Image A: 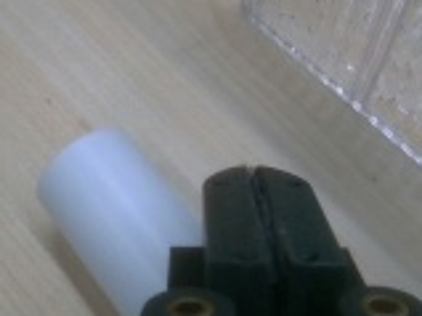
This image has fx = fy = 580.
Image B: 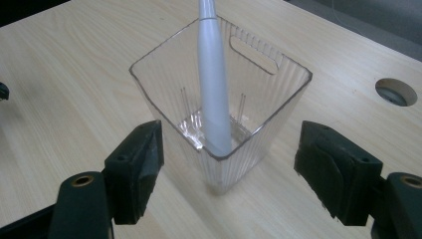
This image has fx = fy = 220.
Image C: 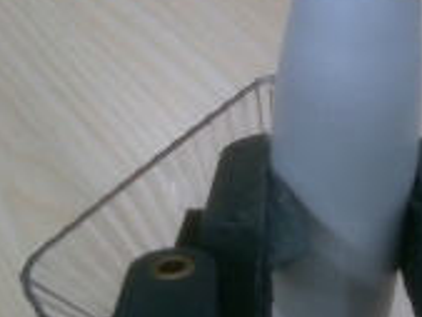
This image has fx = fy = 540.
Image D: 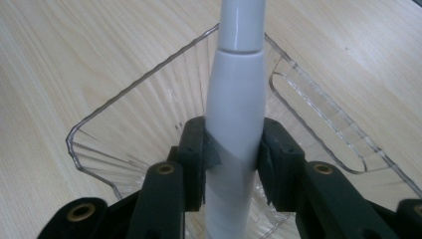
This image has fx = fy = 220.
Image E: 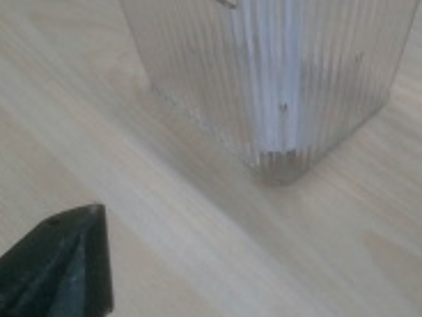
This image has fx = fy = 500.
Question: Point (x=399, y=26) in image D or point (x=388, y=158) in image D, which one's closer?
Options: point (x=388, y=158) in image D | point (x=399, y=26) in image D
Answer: point (x=388, y=158) in image D

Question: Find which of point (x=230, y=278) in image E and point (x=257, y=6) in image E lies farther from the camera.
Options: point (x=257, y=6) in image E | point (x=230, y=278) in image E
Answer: point (x=230, y=278) in image E

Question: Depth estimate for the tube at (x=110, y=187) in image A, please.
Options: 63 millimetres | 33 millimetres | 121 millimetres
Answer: 121 millimetres

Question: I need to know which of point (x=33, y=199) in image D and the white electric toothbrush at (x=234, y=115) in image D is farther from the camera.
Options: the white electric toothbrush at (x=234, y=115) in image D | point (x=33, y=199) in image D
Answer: point (x=33, y=199) in image D

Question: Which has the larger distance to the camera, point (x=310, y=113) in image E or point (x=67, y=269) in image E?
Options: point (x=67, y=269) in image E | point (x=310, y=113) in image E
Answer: point (x=310, y=113) in image E

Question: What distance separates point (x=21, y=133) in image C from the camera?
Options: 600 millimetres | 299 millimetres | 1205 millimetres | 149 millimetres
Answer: 299 millimetres

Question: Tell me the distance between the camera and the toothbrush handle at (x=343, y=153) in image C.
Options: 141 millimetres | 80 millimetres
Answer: 80 millimetres

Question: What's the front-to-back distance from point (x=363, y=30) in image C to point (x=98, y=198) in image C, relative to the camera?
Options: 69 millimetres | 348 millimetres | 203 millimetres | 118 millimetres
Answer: 203 millimetres

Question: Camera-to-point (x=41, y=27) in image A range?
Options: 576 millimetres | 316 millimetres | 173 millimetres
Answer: 173 millimetres

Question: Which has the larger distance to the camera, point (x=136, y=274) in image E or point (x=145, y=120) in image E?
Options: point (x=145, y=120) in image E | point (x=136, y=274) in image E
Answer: point (x=145, y=120) in image E

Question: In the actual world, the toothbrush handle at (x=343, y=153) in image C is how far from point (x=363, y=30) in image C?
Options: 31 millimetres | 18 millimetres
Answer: 18 millimetres

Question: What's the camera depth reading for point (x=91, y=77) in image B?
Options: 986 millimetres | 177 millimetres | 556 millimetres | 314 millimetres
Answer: 314 millimetres

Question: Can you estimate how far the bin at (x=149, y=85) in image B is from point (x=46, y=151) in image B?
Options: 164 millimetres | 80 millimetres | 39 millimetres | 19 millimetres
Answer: 164 millimetres

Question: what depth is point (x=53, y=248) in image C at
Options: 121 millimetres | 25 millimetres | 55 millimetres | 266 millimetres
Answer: 266 millimetres

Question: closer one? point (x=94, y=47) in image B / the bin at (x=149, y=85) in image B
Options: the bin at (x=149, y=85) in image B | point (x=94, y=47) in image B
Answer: the bin at (x=149, y=85) in image B

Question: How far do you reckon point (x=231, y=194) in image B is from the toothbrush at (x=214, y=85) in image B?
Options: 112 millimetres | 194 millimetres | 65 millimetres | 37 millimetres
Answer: 112 millimetres

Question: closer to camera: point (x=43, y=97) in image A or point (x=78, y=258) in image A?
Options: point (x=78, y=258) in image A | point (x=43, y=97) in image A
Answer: point (x=78, y=258) in image A

